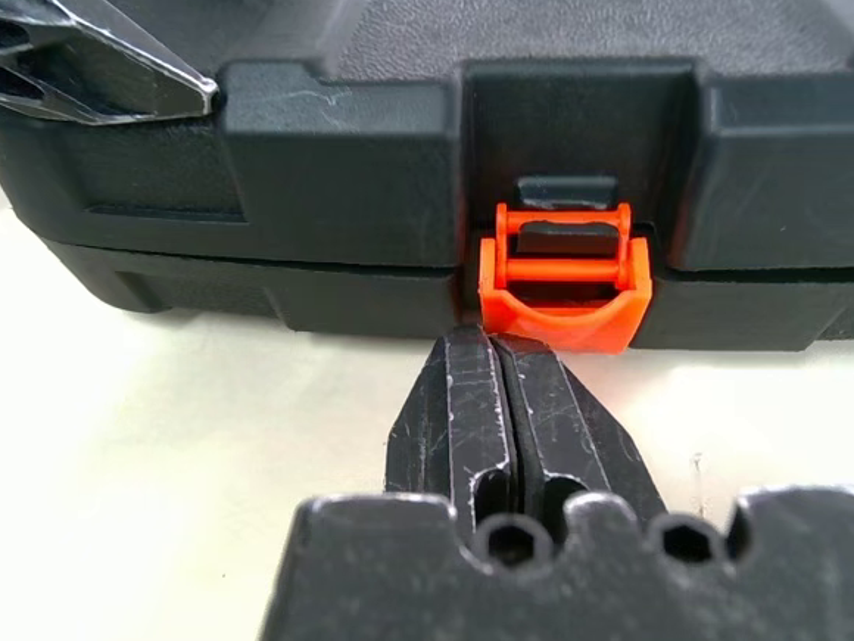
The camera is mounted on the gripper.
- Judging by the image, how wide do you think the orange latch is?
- 0.028 metres or so.
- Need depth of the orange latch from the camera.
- It's roughly 0.099 metres from the lens.
